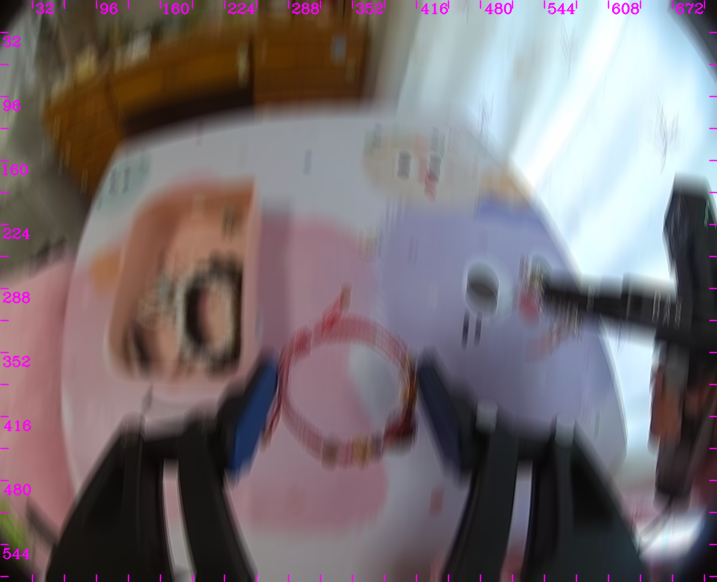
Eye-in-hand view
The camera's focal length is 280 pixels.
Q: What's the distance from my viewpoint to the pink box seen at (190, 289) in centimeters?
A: 22.1cm
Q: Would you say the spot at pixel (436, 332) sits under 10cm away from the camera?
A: no
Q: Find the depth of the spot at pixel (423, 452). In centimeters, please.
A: 20.4cm
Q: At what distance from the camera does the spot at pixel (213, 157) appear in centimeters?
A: 31.7cm
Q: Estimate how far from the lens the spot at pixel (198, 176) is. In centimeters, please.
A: 29.9cm
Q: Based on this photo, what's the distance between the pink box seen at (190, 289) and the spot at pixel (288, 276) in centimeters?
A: 9.2cm
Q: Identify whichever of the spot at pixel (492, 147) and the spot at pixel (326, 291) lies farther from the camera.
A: the spot at pixel (492, 147)
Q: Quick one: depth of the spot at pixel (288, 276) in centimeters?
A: 25.7cm
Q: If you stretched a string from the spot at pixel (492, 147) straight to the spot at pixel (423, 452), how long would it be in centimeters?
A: 48.3cm
